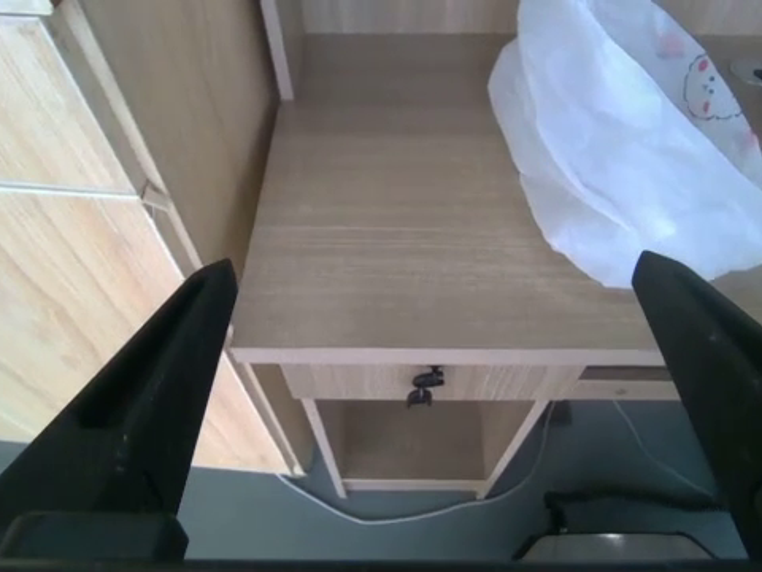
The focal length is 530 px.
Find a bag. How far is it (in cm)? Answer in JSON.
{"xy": [632, 142], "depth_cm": 42.2}
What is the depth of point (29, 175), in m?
0.366
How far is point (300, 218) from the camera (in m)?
0.504
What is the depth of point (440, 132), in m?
0.572
